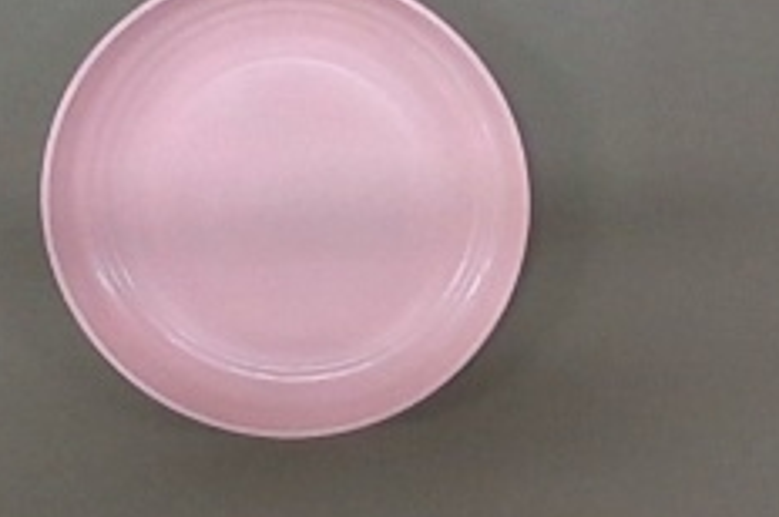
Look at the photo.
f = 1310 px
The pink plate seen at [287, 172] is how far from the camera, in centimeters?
It's roughly 55.3 cm from the lens.

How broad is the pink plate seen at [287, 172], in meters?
Just about 0.198 m.

